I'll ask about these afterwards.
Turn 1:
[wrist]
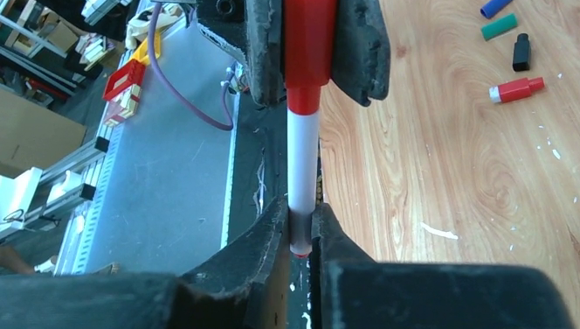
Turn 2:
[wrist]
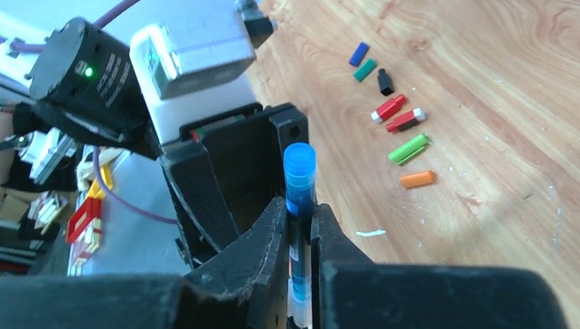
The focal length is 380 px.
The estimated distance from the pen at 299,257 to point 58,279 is 4 inches.
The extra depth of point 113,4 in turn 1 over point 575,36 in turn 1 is 39 inches.
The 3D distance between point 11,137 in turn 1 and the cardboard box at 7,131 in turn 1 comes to 2 inches.
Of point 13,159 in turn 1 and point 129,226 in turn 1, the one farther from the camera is point 13,159 in turn 1.
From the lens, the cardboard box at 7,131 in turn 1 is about 118 inches away.
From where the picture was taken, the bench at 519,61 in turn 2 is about 13 inches away.
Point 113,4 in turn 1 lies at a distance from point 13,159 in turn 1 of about 89 inches.
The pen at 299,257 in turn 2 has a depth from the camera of 6 inches.
